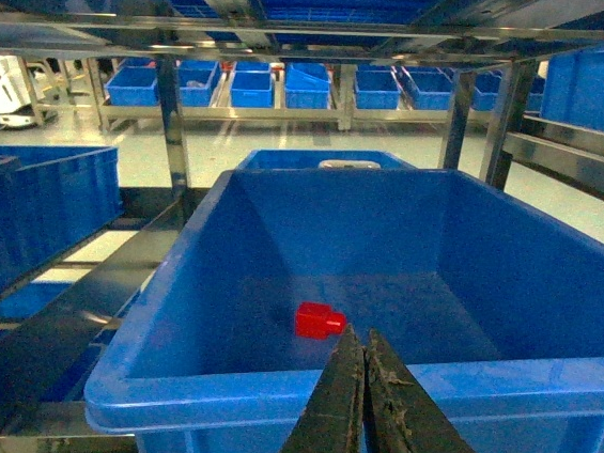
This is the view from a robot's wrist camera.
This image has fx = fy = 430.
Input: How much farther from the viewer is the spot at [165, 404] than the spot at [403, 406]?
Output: 0.102m
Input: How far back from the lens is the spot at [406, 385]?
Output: 0.076m
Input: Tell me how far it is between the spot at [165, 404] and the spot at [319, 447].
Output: 0.130m
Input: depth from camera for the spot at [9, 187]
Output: 0.633m
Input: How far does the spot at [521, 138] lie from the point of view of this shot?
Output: 0.913m
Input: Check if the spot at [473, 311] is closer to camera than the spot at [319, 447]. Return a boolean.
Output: false
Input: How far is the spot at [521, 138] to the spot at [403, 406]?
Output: 0.987m
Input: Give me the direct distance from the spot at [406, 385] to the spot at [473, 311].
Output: 0.529m
